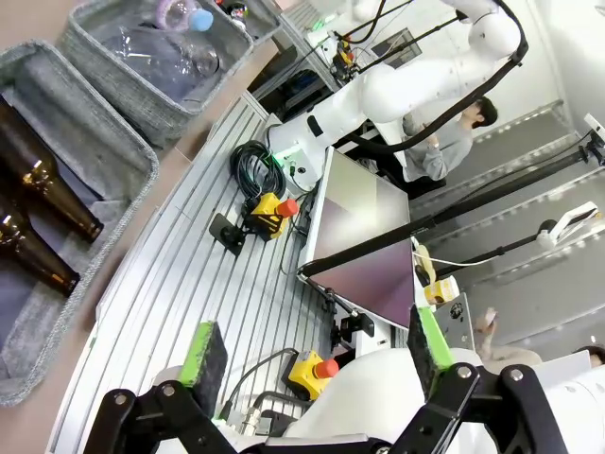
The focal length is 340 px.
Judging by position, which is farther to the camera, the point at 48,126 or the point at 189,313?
the point at 189,313

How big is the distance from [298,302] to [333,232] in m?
0.219

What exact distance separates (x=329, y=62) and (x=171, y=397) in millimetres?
1903

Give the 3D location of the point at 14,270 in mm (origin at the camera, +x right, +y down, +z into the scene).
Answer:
(-262, 34, 230)

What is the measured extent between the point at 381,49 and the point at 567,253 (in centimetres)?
202.6

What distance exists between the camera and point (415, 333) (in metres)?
0.130

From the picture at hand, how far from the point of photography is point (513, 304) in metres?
2.132

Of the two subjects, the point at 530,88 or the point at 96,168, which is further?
the point at 530,88

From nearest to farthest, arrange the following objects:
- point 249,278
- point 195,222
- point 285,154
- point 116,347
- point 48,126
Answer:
1. point 48,126
2. point 116,347
3. point 195,222
4. point 249,278
5. point 285,154

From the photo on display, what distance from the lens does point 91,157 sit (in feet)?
1.082

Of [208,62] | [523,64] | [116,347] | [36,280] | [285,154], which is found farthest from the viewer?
[523,64]

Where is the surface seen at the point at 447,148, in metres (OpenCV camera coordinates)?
(0.983, -0.572, 2.149)

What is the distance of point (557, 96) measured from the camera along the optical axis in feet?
8.625

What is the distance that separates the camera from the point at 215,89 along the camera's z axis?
1.315 feet

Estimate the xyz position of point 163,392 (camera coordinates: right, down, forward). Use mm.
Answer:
(-43, 48, 91)

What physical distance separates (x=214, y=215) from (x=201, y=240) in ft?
0.235

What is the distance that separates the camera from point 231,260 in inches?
26.45

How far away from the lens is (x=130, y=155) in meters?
0.322

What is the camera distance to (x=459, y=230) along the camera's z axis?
2779mm

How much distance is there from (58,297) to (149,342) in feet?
0.776

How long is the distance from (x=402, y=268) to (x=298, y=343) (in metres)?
0.410

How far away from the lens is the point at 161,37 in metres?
0.490

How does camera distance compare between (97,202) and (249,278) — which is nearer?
(97,202)
